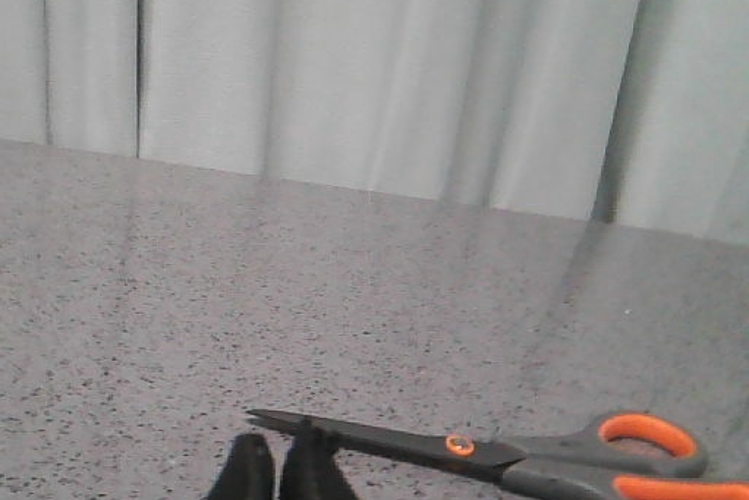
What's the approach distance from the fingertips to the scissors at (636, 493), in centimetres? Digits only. 12
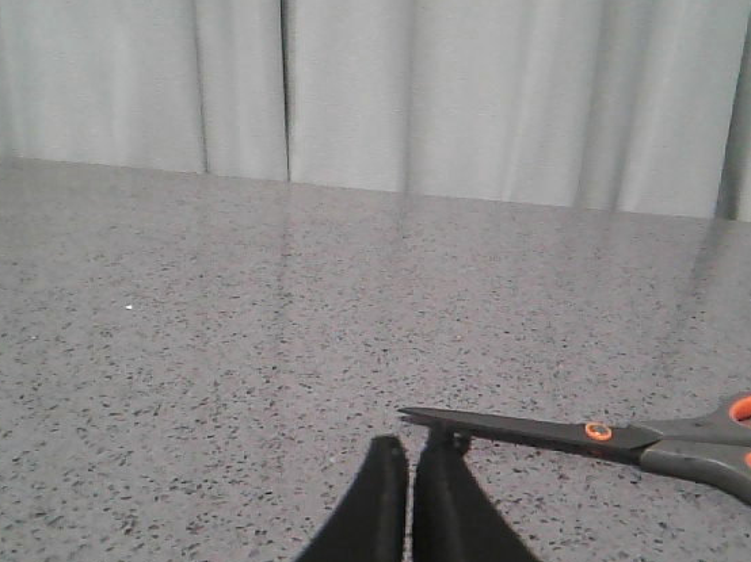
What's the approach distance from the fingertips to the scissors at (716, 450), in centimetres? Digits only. 13
